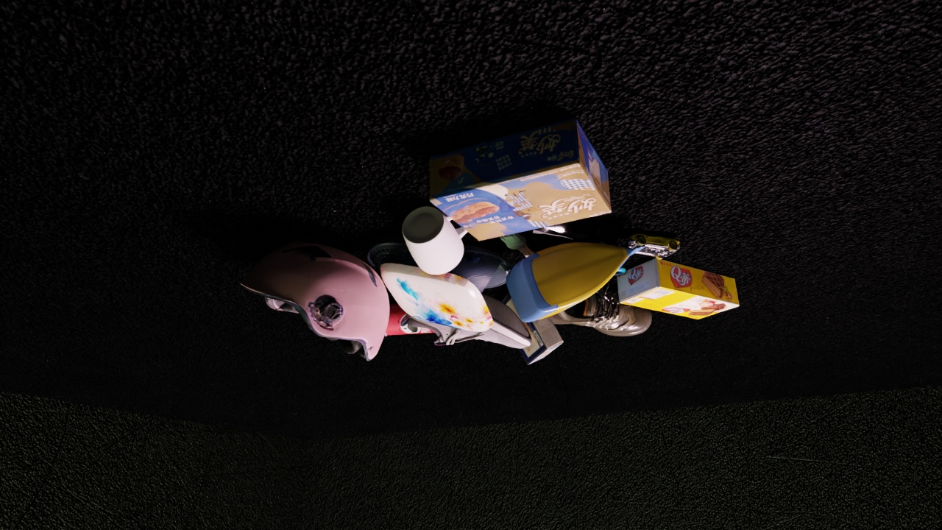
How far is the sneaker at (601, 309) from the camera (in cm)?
135.0
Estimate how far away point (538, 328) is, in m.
1.376
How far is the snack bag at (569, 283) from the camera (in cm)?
114.2
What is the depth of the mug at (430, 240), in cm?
105.7
